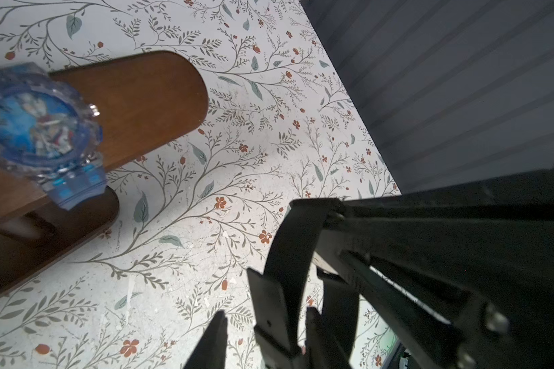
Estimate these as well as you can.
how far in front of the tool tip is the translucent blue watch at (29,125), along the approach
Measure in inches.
0.9 in

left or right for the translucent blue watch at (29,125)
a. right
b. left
b

